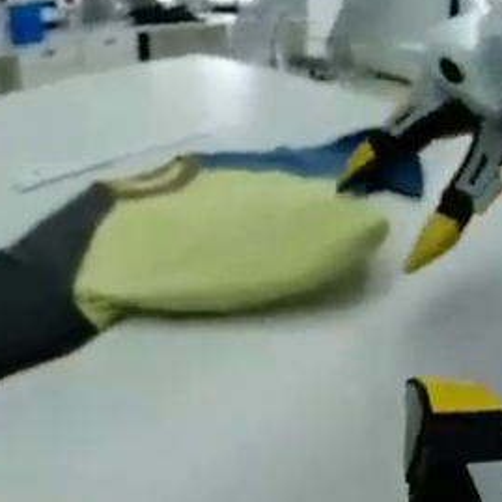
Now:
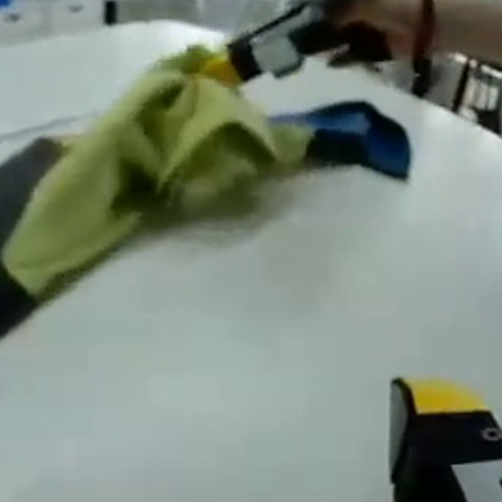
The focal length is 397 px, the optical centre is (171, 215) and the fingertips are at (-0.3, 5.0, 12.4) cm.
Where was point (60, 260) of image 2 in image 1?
[123, 293]
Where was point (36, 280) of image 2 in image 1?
[100, 311]
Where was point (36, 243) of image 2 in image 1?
[100, 277]
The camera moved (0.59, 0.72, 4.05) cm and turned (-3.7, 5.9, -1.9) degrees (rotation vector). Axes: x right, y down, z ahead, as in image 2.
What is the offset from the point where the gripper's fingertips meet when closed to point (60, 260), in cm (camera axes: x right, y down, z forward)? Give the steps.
Same point in image 1: (123, 293)
Lens distortion: too large to triangulate
Depth by eye ≈ 23.2 cm
Right of the camera ≈ -6.7 cm
Down from the camera ≈ 2.7 cm
From the fingertips = (right, down, depth) − fingertips = (-6.7, 2.7, 23.2) − (-0.3, 5.0, 12.4) = (-6.4, -2.3, 10.8) cm
Between the fingers? no
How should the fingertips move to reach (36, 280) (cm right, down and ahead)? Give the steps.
Same point in image 1: (100, 311)
Lens distortion: too large to triangulate
Depth by eye ≈ 21.5 cm
Right of the camera ≈ -7.7 cm
Down from the camera ≈ 3.8 cm
From the fingertips = (right, down, depth) − fingertips = (-7.7, 3.8, 21.5) − (-0.3, 5.0, 12.4) = (-7.4, -1.2, 9.1) cm
Between the fingers? no
